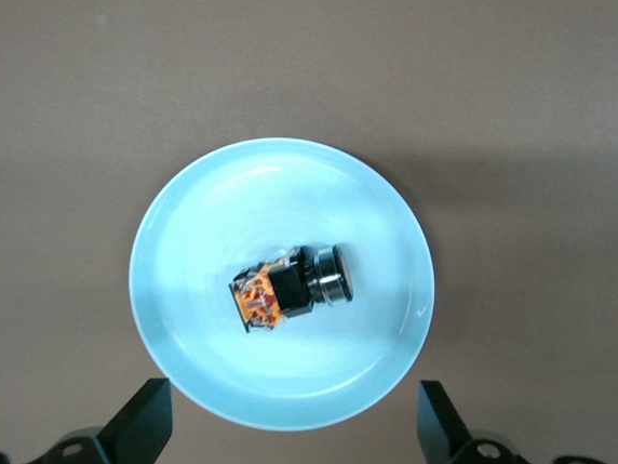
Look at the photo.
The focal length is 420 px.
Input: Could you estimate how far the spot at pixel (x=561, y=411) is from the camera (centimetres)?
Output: 27.4cm or so.
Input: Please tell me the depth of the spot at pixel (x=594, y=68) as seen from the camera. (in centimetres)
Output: It's about 23.5cm away.
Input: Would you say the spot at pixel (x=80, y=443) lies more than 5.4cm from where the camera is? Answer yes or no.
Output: Yes
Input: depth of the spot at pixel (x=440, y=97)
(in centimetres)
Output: Estimated at 24.4cm.
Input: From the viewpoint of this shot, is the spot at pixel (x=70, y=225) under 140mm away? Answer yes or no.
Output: No
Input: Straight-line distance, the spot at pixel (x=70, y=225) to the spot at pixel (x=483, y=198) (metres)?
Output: Estimated: 0.262m.
